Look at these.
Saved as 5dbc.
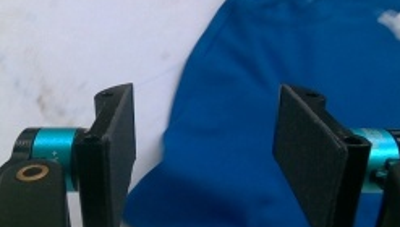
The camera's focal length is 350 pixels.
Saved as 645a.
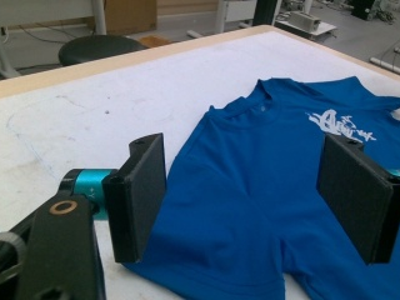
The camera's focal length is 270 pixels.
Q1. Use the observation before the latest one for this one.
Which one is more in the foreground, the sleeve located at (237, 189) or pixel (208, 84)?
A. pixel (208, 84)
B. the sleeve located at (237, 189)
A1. B.

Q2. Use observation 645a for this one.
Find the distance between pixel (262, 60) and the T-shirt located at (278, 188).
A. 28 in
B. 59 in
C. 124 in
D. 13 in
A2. D.

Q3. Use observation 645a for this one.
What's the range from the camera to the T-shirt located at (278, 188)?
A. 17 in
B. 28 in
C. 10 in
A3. C.

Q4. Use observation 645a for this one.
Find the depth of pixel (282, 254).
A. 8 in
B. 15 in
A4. A.

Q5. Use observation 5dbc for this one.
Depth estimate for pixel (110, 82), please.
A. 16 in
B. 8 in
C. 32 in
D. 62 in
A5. B.

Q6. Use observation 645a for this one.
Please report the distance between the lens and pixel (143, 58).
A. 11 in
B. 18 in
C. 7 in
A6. B.

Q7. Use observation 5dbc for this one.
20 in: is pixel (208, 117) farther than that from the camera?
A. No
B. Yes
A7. A.

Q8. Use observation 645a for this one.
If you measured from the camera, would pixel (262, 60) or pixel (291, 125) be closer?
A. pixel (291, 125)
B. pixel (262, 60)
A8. A.

